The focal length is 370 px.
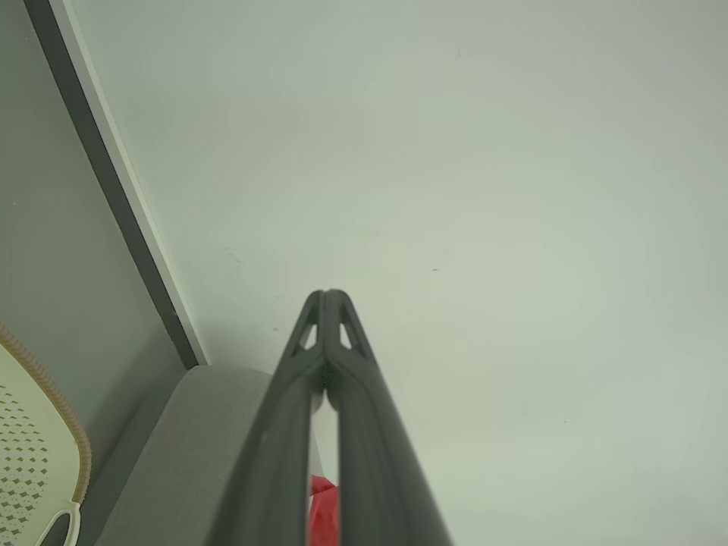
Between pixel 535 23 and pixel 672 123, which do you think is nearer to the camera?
pixel 535 23

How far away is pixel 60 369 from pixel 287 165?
501 millimetres

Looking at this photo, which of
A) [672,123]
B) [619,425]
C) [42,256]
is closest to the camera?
[42,256]

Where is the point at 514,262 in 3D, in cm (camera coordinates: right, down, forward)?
(27.2, -1.9, 69.3)

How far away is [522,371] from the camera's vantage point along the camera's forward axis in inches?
31.64

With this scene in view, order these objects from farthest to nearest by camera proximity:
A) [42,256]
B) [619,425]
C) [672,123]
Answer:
[619,425]
[672,123]
[42,256]

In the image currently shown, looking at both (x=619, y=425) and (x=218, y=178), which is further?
(x=619, y=425)

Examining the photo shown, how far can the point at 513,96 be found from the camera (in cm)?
56.7

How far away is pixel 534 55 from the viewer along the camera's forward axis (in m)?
0.541

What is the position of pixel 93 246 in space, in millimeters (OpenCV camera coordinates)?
(-491, -49, 611)

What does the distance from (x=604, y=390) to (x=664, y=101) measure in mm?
558

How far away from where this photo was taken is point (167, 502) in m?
0.498

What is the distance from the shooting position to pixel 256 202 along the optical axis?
2.037 ft

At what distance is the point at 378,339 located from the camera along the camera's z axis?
779mm

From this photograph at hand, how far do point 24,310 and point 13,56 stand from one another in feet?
1.201

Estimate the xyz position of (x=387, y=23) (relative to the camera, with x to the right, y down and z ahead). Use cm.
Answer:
(3.3, -34.0, 50.7)

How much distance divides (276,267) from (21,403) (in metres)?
0.435

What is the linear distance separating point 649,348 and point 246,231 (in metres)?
0.808

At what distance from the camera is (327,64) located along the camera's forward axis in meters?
0.526

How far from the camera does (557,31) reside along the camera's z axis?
526 mm

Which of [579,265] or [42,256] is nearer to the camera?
[42,256]

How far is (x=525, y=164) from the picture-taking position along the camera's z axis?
621 millimetres

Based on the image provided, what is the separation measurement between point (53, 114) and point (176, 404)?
0.542m
